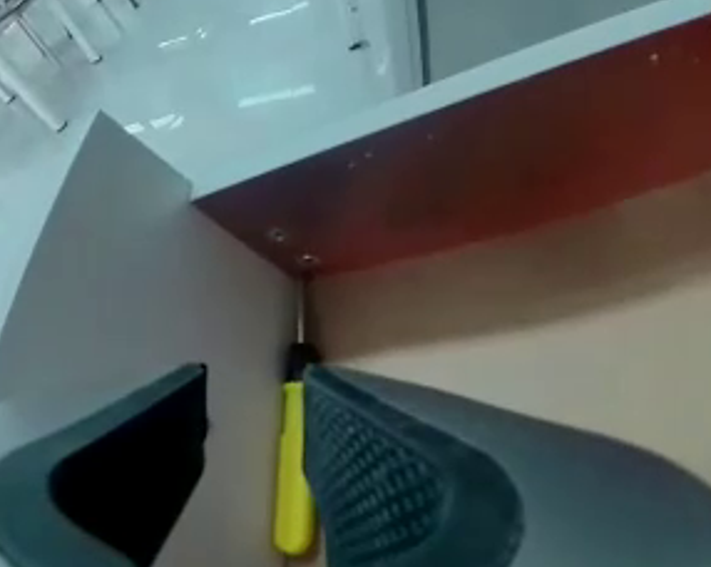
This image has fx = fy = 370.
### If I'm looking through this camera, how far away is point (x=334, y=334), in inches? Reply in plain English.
Along the camera's viewing axis, point (x=334, y=334) is 8.3 inches out.

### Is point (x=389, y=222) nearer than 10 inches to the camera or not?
yes

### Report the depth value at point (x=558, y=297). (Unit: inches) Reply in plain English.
The scene depth at point (x=558, y=297) is 6.9 inches.

